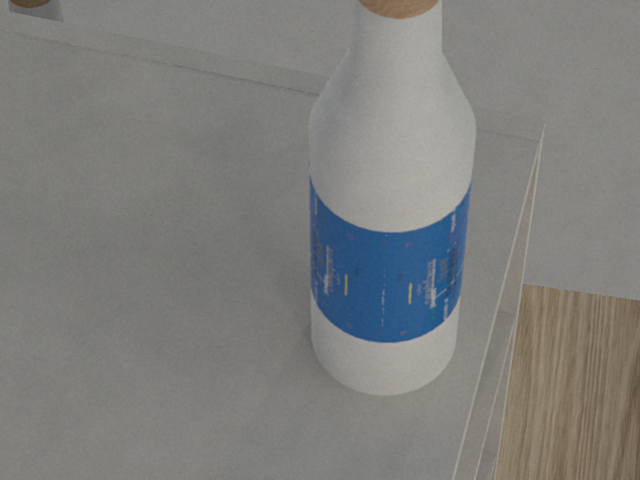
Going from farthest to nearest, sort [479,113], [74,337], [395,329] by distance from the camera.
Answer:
[479,113], [74,337], [395,329]

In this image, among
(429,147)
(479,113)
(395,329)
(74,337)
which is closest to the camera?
(429,147)

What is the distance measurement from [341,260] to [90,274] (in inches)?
5.79

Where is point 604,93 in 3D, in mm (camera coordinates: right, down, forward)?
(363, -187, 2645)

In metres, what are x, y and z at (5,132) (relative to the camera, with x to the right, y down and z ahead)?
(-0.139, -0.048, 0.917)

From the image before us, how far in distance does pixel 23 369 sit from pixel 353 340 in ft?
0.46

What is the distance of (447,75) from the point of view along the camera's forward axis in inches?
28.13

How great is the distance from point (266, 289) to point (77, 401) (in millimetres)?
93

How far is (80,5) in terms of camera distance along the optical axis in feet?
8.96

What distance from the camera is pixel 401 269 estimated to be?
765 mm

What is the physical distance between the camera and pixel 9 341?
85.4 centimetres

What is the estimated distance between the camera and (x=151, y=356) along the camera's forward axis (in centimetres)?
85.0

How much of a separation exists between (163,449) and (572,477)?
53.4 cm

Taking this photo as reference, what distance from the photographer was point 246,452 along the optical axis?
2.704 feet

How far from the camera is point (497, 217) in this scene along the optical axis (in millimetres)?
889

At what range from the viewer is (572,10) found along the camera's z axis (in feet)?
8.94

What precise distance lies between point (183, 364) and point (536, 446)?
51.6cm

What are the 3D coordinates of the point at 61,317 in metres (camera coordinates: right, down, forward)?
(-0.107, 0.032, 0.861)

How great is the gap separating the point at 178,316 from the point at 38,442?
8.0cm

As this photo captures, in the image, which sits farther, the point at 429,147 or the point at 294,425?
the point at 294,425

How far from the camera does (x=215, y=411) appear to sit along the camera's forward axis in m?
0.83
